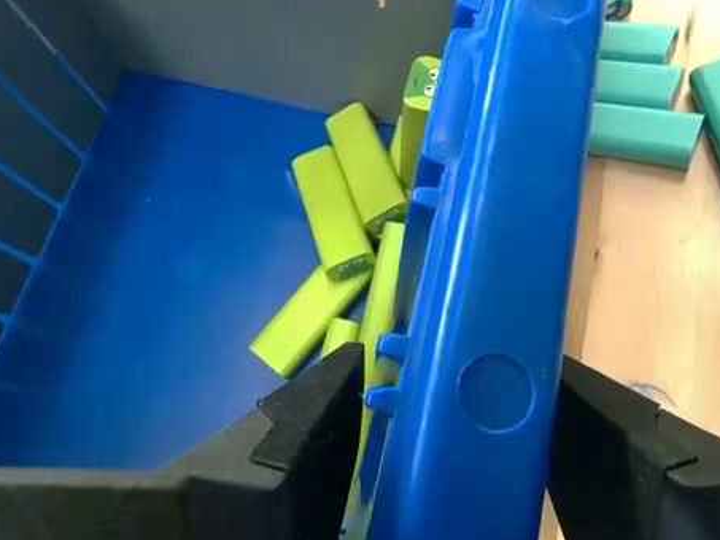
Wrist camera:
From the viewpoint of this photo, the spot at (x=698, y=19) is 247 mm away.
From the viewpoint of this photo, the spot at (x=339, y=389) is 81 mm away.
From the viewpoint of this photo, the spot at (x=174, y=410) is 240 mm away.
